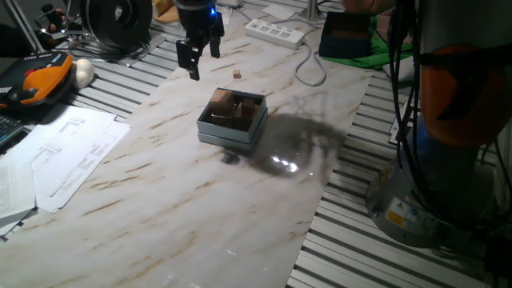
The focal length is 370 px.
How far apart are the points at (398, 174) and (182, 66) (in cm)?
48.5
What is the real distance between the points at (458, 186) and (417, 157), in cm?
8.6
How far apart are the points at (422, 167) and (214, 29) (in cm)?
52.9
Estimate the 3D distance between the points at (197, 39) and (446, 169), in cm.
53.8
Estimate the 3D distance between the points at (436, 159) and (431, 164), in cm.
1.2
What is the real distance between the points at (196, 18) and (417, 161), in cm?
49.7
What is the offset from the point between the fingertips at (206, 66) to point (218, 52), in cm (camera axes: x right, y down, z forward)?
2.6, -3.6, 1.1
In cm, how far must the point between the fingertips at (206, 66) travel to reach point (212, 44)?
5.4
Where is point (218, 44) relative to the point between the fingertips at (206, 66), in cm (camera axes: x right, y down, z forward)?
2.6, -5.0, -0.3
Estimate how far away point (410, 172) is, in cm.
68.4
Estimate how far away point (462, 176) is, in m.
0.659
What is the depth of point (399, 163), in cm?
70.2
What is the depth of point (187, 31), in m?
0.741
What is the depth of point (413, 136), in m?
0.693
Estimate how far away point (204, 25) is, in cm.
72.9
